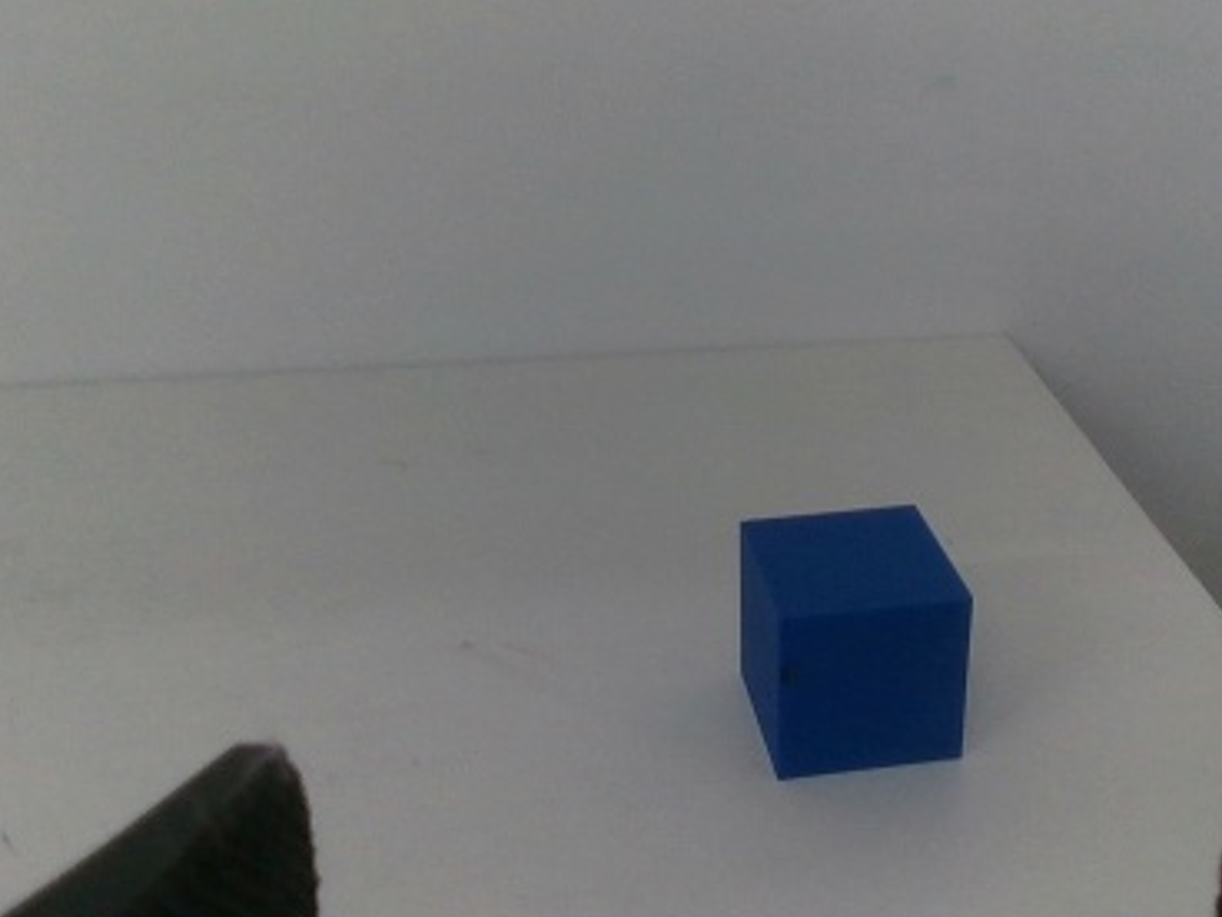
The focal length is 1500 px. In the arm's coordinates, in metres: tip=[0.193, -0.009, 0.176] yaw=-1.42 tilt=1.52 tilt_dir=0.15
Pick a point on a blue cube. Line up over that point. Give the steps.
Blue cube: at (851, 593)
Spot straight below the gripper: below the image
Gap right in the image ≈ 0.032 m
Gap up in the image ≈ 0.242 m
Image right, in the arm's axes = (cos(yaw), sin(yaw)) = (cos(-1.42), sin(-1.42)) = (0.150, -0.989)
Image up, in the arm's axes = (-sin(yaw), cos(yaw)) = (0.989, 0.150)
Move = gap right × image right + gap up × image up = 0.032 × (0.150, -0.989) + 0.242 × (0.989, 0.150) = (0.244, 0.005) m
New position = tip + move = (0.193, -0.009) + (0.244, 0.005) = (0.437, -0.004) m
Distance to move = √(0.244² + 0.005²) = 0.244 m
Lined up before moving (within 0.02 m)? 0.244 ≥ 0.02, so no
